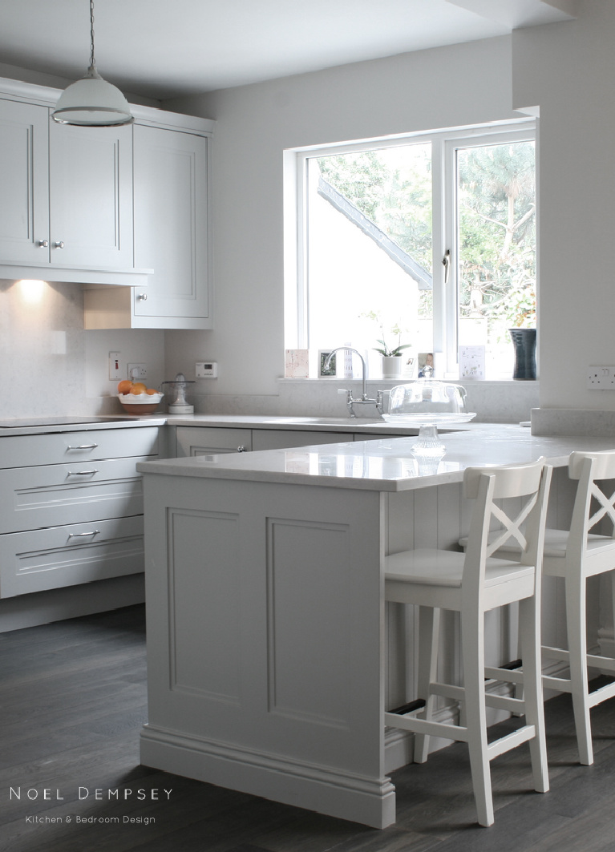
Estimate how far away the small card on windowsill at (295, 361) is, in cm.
498.4
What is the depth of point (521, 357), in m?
4.262
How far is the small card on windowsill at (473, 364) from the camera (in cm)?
444.5
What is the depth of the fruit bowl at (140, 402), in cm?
500.8
